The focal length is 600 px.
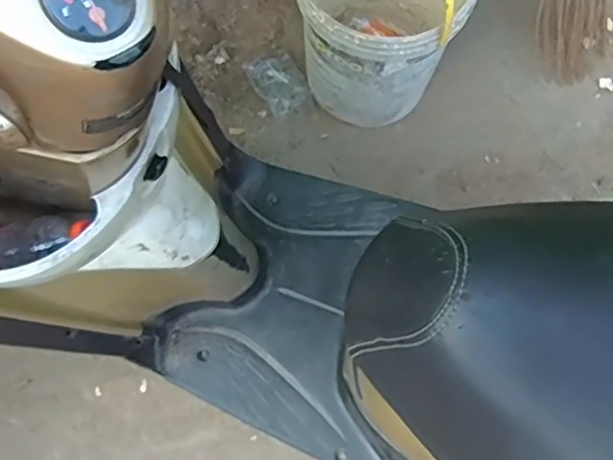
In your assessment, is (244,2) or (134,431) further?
(244,2)

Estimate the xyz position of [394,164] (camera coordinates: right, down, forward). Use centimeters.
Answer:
(18.6, -13.8, 127.8)

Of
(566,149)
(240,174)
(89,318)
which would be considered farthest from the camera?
(566,149)

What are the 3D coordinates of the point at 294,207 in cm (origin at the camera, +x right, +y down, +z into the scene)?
(-2.1, -3.7, 100.4)

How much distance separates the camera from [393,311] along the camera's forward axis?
540mm

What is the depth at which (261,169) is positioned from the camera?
1031mm

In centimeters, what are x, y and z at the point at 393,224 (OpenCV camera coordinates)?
(8.7, -0.5, 60.4)

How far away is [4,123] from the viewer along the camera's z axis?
359 millimetres

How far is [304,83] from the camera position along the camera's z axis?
4.226 ft

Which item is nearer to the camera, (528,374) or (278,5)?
(528,374)

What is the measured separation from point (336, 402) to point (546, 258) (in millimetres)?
479

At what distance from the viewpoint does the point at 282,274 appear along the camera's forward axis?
0.97 metres

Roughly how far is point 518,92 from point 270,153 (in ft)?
1.82

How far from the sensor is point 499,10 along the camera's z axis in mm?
1337

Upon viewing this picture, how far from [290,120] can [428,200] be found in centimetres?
34.1

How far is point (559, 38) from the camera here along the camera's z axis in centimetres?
130.7

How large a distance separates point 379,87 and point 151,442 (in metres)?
0.80

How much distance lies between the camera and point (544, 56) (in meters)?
1.31

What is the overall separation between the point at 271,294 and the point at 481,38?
0.78 meters

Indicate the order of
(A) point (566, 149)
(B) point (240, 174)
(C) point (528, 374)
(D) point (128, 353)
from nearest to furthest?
(C) point (528, 374) → (D) point (128, 353) → (B) point (240, 174) → (A) point (566, 149)

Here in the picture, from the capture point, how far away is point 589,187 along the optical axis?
1.26 m

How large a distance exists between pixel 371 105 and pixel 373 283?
2.218 ft

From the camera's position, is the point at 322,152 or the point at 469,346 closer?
the point at 469,346
